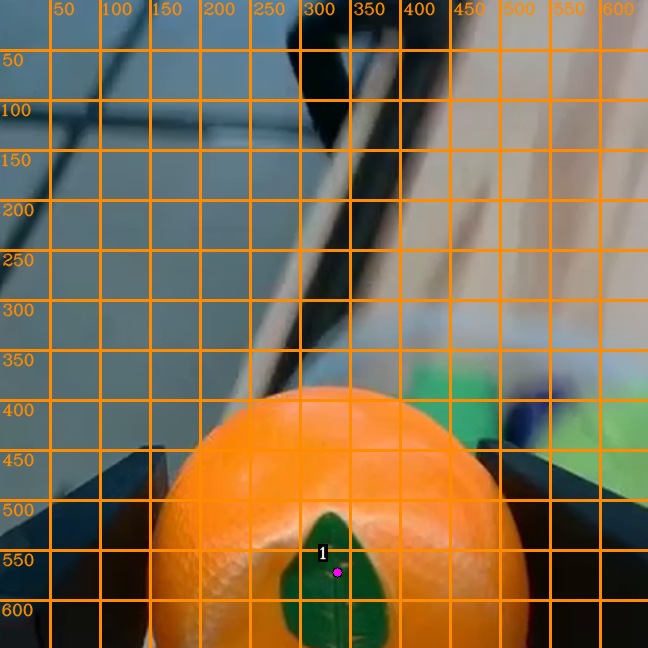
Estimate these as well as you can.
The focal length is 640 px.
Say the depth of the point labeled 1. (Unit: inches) Around 2.9in.
